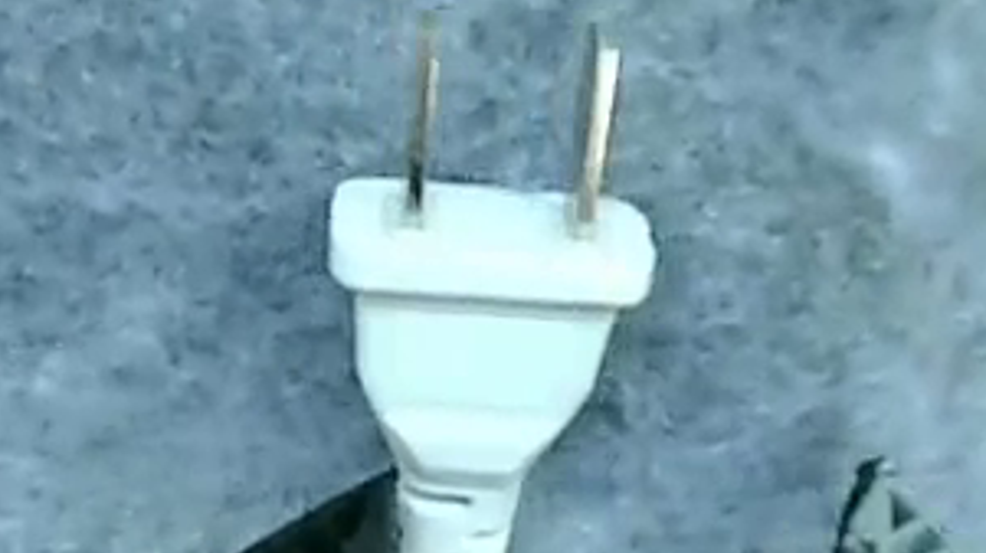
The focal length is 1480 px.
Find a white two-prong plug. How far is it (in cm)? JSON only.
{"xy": [486, 289], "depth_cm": 10.9}
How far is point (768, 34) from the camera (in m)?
0.112
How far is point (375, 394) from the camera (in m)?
0.113
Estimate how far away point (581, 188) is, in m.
0.114
